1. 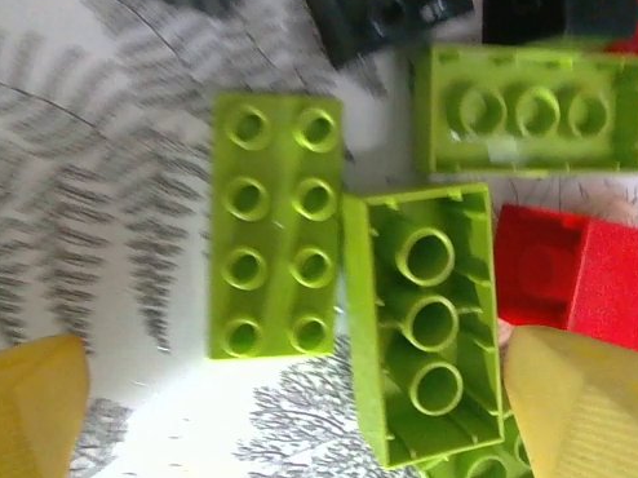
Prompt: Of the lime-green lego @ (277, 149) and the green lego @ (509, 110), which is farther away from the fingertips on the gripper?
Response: the green lego

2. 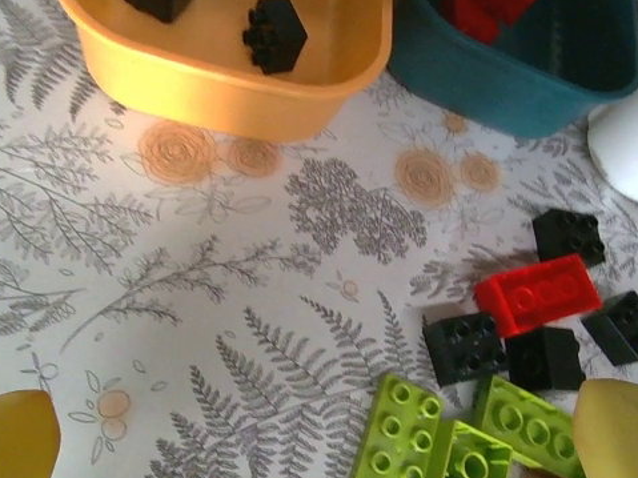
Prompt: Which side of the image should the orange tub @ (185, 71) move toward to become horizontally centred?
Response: right

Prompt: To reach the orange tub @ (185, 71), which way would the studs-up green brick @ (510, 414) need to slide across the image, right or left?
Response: left

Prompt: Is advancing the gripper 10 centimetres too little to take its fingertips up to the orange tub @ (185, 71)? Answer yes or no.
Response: yes

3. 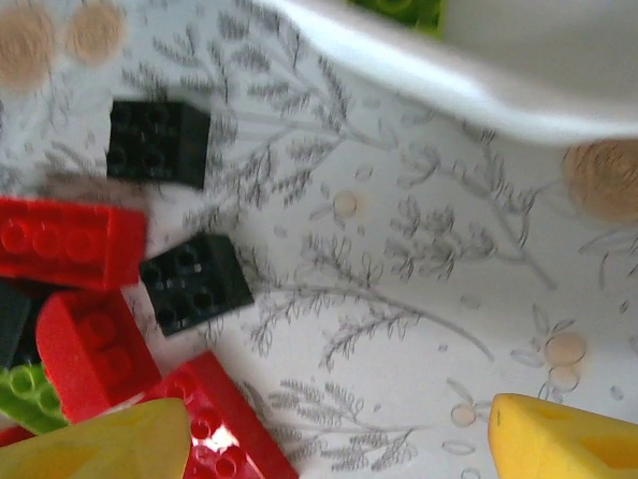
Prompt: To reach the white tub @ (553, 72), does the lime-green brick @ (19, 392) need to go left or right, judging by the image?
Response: right

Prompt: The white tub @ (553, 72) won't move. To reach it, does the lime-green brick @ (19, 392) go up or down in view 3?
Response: up

